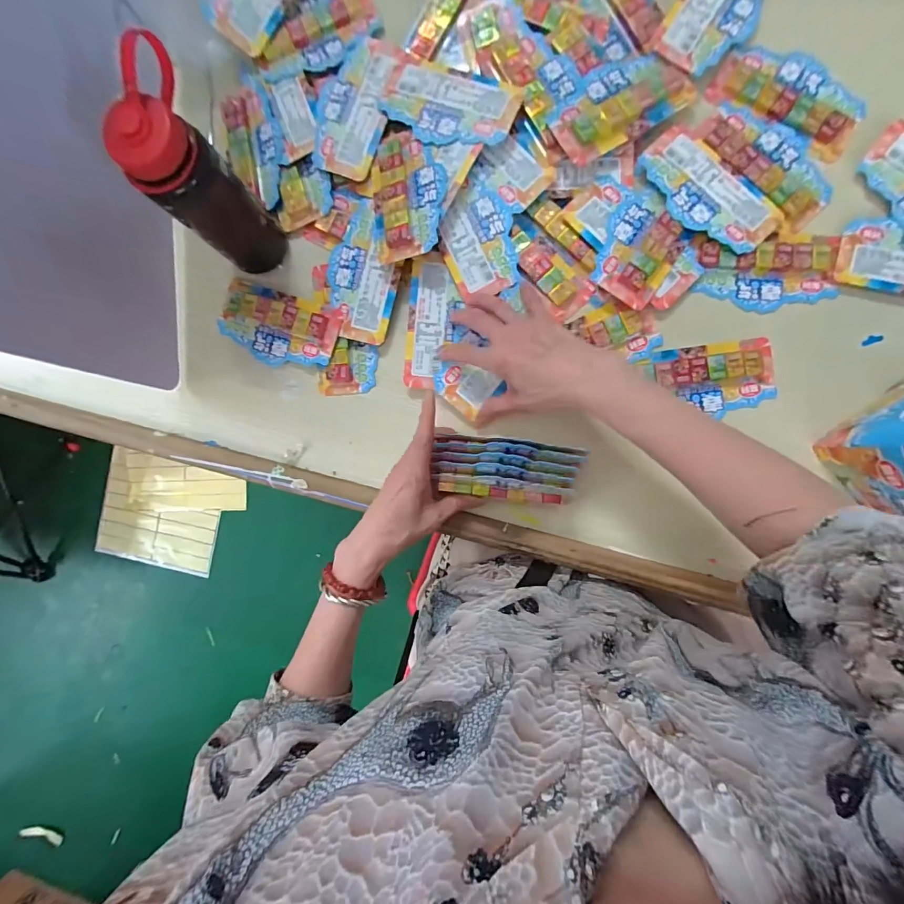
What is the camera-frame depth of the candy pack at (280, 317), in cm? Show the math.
Edges: (222, 311), (335, 344)
True size parallel to the image plane ≈ 12.9 cm
Size in the image = √((335 − 222)² + (344 − 311)²) = 118 px
Focal length ≈ 410 px
Depth = focal length × true size / size in the image = 410 × 12.9 / 118 = 44.8 cm
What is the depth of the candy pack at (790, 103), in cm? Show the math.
Edges: (725, 59), (855, 127)
True size parallel to the image plane ≈ 14.7 cm
Size in the image = √((855 − 725)² + (127 − 59)²) = 147 px
Depth = focal length × true size / size in the image = 410 × 14.7 / 147 = 41.0 cm
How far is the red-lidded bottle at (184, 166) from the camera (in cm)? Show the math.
Edges: (122, 33), (274, 270)
True size parallel to the image plane ≈ 25.3 cm
Size in the image = √((274 − 122)² + (270 − 33)²) = 282 px
Depth = focal length × true size / size in the image = 410 × 25.3 / 282 = 36.8 cm
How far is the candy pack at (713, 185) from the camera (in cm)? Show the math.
Edges: (648, 146), (760, 243)
True size parallel to the image plane ≈ 14.8 cm
Size in the image = √((760 − 648)² + (243 − 146)²) = 148 px
Depth = focal length × true size / size in the image = 410 × 14.8 / 148 = 41.0 cm
